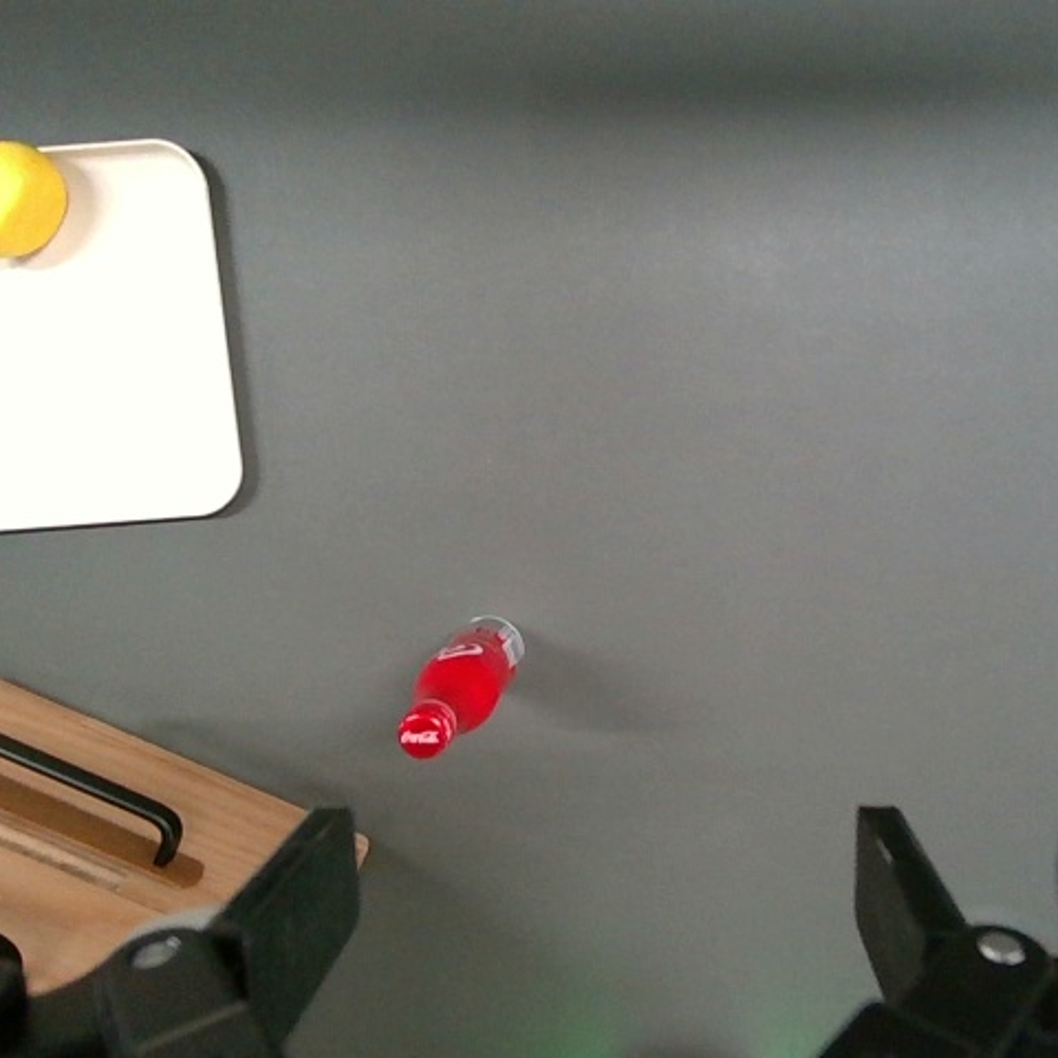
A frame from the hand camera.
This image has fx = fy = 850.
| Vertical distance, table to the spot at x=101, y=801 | 10.5 cm. |
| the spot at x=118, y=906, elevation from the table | 18.8 cm. |
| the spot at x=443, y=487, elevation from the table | 0.0 cm. |
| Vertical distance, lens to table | 63.5 cm. |
